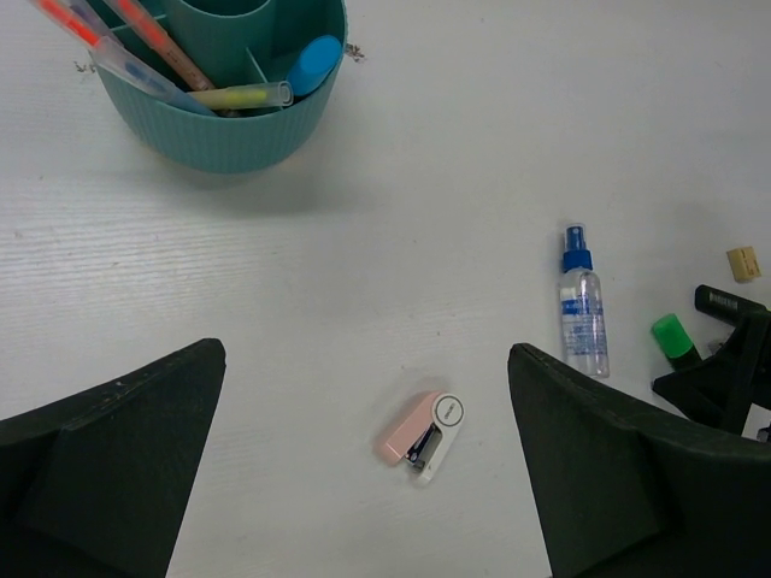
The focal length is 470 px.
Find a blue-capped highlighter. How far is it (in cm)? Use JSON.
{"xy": [319, 57], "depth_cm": 23.3}
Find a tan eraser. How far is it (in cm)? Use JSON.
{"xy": [742, 259], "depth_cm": 46.2}
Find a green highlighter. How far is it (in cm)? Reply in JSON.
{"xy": [672, 340], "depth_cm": 40.9}
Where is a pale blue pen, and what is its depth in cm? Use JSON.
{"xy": [111, 57], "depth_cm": 22.0}
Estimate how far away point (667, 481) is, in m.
0.066
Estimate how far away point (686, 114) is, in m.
0.496
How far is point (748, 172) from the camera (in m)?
0.507
